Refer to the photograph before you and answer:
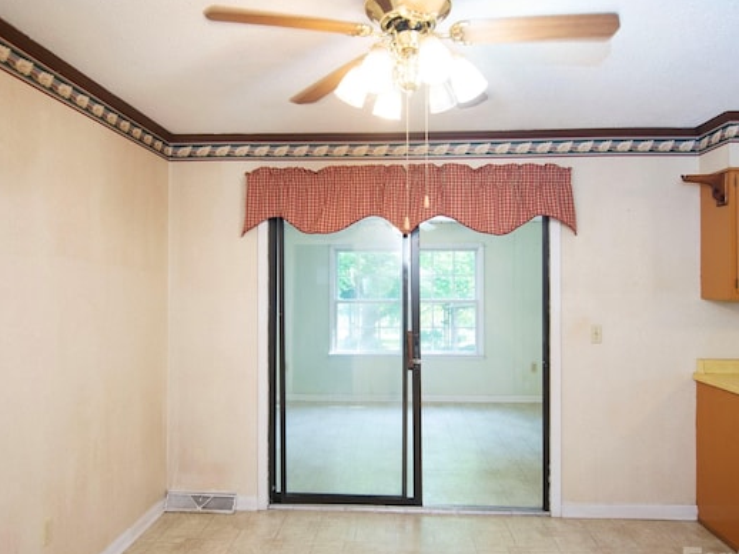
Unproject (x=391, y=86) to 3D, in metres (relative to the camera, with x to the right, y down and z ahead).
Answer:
(0.07, -0.64, 1.61)

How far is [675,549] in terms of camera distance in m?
2.60

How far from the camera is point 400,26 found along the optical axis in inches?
55.3

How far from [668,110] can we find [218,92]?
7.98 feet

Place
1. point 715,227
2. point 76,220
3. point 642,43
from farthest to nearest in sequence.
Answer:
point 715,227 > point 76,220 > point 642,43

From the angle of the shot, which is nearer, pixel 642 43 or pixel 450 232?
pixel 642 43

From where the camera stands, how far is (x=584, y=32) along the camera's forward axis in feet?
4.28

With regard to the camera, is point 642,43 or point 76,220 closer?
point 642,43

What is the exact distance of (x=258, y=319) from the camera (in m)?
3.14

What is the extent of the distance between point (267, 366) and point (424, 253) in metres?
1.44

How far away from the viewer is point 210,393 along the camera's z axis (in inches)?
124

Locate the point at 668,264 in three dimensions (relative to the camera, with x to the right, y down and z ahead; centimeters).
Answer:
(188, -7, 299)

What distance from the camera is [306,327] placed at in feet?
10.5

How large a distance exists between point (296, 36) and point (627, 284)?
2427 mm

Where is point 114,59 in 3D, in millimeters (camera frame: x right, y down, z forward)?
(-1111, -947, 2118)

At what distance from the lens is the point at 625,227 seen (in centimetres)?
302

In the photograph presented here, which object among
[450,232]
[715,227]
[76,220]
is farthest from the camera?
[450,232]

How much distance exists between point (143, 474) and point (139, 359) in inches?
27.7

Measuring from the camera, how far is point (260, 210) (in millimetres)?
3104

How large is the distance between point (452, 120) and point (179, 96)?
152cm

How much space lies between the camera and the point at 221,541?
2.70 metres

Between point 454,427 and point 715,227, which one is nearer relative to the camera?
point 715,227

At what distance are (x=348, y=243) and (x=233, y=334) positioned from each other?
973 millimetres
